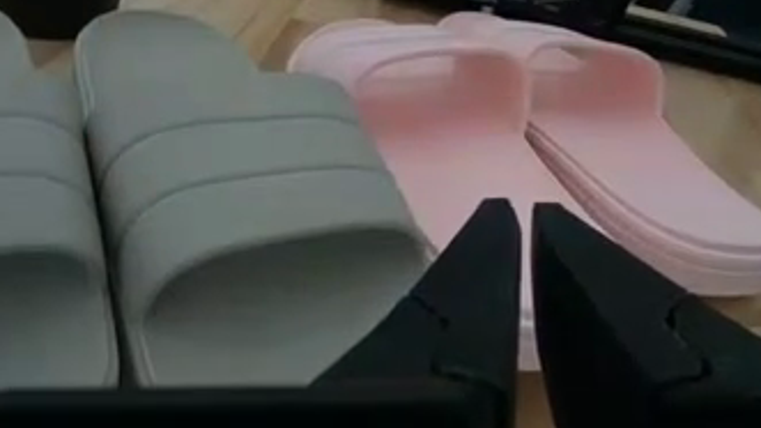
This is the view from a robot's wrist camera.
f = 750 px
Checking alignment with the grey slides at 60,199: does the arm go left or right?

Left.

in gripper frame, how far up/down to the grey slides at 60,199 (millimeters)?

32 mm down.

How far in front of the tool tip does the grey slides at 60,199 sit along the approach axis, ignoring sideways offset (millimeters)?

78 mm.

